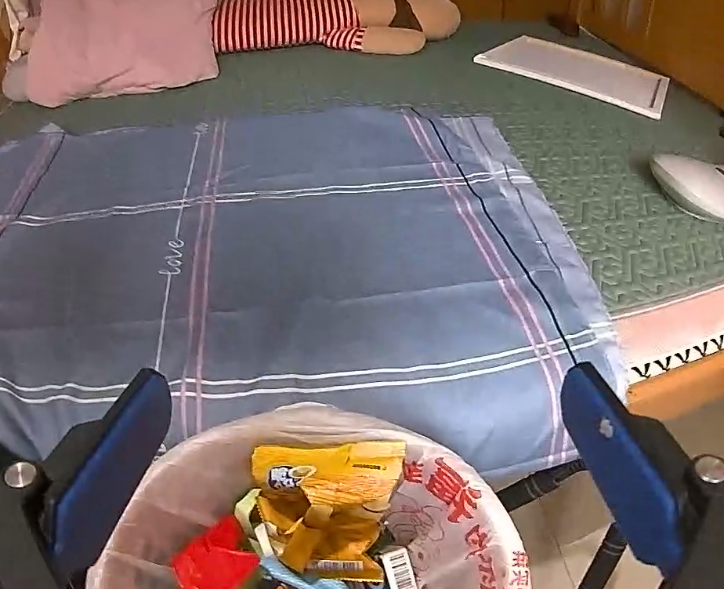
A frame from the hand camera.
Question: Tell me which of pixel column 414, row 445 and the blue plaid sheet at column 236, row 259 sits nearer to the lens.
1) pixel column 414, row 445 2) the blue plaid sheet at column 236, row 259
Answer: 1

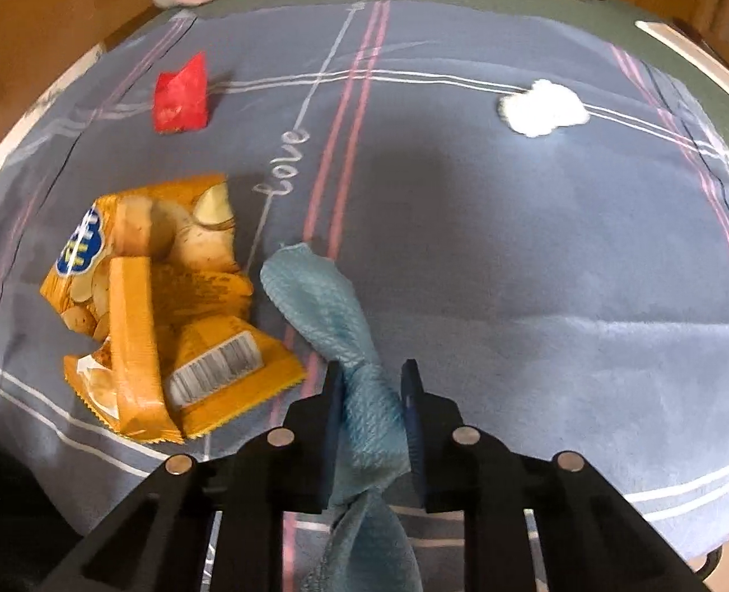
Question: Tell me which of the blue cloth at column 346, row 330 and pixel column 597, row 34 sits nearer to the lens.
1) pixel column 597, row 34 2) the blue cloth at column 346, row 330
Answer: 2

